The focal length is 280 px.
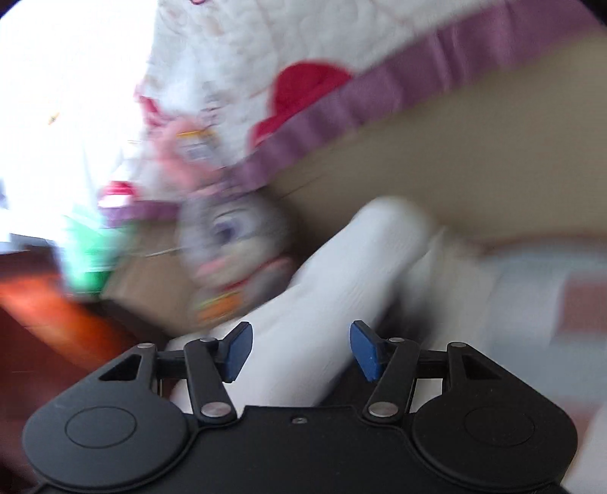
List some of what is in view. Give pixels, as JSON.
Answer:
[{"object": "white garment", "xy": [341, 285]}]

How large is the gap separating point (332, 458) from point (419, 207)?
0.36 meters

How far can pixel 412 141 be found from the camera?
27.2cm

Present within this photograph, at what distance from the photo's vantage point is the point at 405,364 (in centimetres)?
7.5

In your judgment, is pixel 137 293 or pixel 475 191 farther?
pixel 137 293

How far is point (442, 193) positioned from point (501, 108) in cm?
14.7

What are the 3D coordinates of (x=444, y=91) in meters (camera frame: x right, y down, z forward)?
(0.131, -0.152, 0.194)

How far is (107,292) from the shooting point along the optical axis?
50.4 cm

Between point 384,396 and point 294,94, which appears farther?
point 294,94

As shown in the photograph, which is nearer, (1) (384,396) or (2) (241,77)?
(1) (384,396)

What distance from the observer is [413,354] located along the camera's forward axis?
3.20 inches

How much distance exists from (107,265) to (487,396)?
63.8 cm

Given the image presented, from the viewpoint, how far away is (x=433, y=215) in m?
0.34

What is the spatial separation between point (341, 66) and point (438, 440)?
286 mm

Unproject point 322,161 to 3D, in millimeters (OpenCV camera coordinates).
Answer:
(35, -144, 392)

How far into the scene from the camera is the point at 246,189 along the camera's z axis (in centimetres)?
44.5

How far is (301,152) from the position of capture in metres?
0.36

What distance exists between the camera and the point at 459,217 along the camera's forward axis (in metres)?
0.32
